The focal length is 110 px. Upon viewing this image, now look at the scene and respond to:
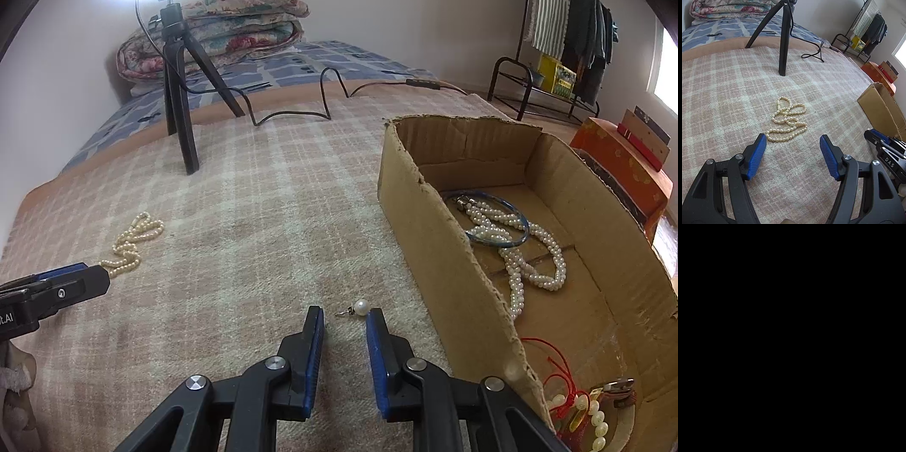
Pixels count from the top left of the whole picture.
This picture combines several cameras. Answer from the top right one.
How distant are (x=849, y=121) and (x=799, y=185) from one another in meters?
0.154

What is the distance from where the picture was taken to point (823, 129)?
0.163 metres

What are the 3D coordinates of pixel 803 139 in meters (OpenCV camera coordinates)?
(0.013, 0.038, 0.140)

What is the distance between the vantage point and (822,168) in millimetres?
125

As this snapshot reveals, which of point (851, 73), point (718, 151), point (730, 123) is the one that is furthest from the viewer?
point (851, 73)

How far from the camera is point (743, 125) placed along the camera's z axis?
122 millimetres

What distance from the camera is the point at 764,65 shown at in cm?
19.9

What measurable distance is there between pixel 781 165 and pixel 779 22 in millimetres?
883

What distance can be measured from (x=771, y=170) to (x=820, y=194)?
0.235 ft

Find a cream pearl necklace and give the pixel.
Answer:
(787, 120)

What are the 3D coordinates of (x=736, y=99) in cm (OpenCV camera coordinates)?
(-8.3, -1.8, 13.7)

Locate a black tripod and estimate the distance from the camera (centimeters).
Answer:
[783,51], 18.8 centimeters

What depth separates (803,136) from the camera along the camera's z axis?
5.64 inches

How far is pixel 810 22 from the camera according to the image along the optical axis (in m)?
1.245

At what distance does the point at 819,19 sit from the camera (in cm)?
123.5

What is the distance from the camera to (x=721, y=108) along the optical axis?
0.121 m

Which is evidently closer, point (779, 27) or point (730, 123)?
point (730, 123)

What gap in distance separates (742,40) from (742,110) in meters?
0.249

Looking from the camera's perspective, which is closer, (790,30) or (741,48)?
(790,30)
